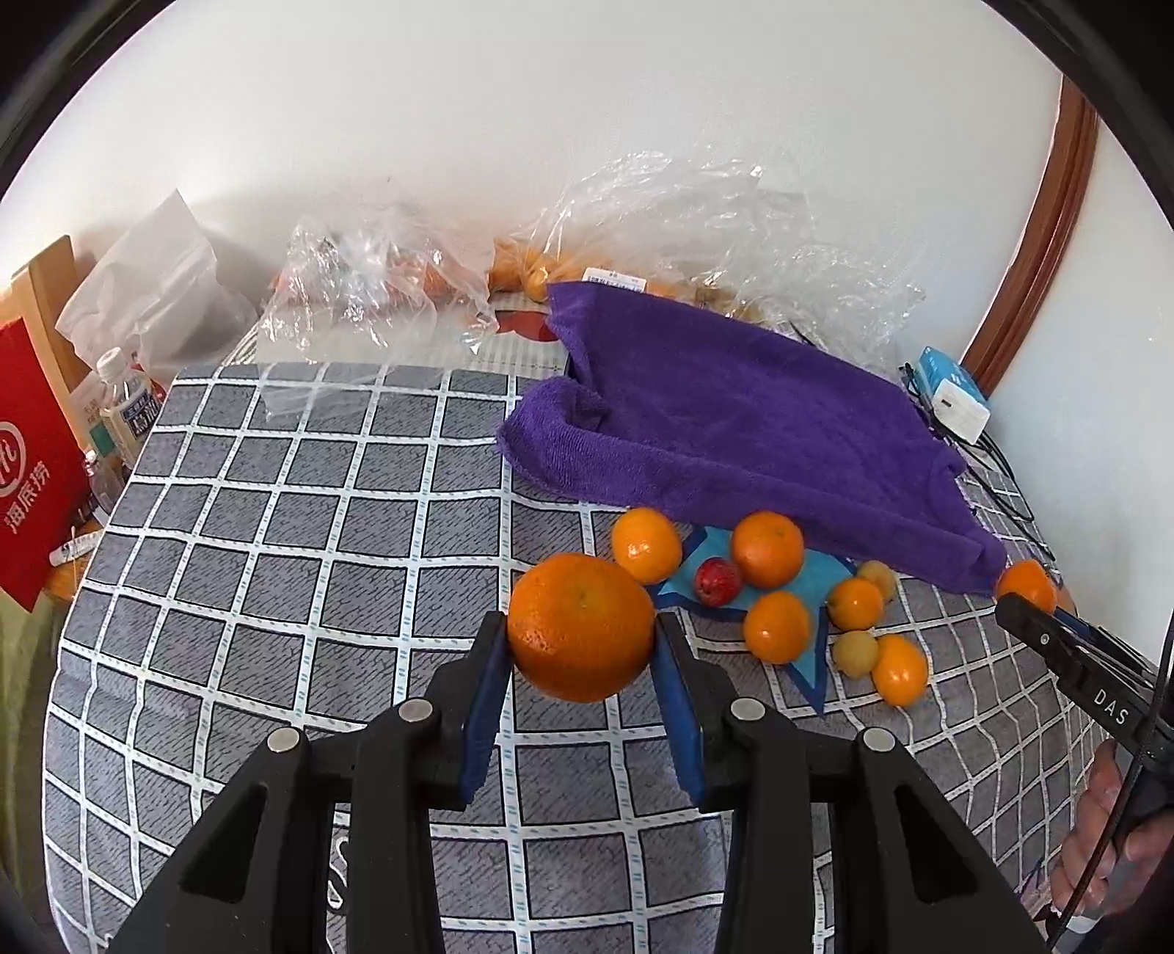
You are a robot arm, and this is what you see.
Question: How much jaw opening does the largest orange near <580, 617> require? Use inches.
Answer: 1.4 in.

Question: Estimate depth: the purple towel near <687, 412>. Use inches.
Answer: 11.7 in.

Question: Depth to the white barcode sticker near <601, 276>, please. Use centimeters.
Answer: 36.7 cm.

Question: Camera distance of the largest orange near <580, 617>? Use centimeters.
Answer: 10.4 cm.

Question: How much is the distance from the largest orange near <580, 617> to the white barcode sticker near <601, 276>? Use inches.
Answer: 13.9 in.

